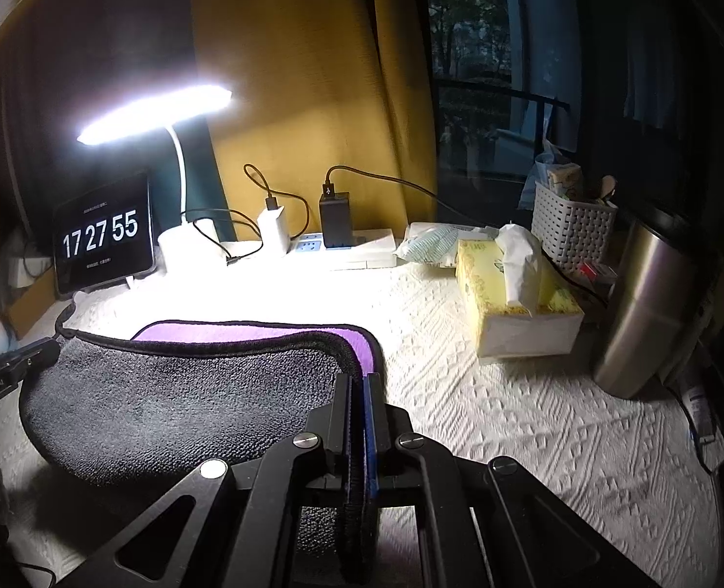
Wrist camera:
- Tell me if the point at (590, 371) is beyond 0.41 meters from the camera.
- No.
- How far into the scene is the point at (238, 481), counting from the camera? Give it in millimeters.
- It's roughly 62 millimeters from the lens.
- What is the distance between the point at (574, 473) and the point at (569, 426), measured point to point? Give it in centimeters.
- Looks like 4.3 centimeters.
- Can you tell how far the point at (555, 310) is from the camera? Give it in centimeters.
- The camera is 20.0 centimeters from the point at (555, 310).
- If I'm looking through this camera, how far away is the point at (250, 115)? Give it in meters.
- Around 0.340 meters.
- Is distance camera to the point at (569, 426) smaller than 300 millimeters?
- Yes.
